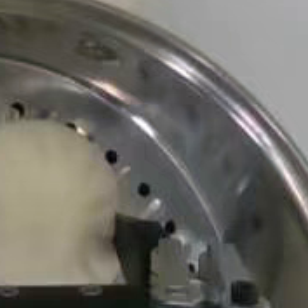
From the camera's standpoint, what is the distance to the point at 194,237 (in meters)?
0.298

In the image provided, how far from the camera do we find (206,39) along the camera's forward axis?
19.91 inches

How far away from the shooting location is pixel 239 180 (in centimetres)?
26.7

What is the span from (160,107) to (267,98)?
0.297 metres

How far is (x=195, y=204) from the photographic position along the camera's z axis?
11.56 inches

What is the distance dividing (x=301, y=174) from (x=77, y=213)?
0.303 feet

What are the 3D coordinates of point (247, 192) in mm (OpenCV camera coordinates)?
(39, 16, 269)

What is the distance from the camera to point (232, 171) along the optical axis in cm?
26.5

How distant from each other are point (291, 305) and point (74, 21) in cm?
16.3

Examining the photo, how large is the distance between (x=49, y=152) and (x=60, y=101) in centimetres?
3.1

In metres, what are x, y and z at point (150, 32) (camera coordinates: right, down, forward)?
(-0.002, -0.045, 0.214)

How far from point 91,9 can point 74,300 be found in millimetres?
104

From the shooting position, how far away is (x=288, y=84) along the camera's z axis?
0.544 m

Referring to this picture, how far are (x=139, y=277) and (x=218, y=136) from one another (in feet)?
0.248

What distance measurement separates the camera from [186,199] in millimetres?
293

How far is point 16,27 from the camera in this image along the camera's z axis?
0.665 ft

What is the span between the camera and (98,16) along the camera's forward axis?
0.213 metres

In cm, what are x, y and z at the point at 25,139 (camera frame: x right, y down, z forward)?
(-5.2, -0.5, 22.9)
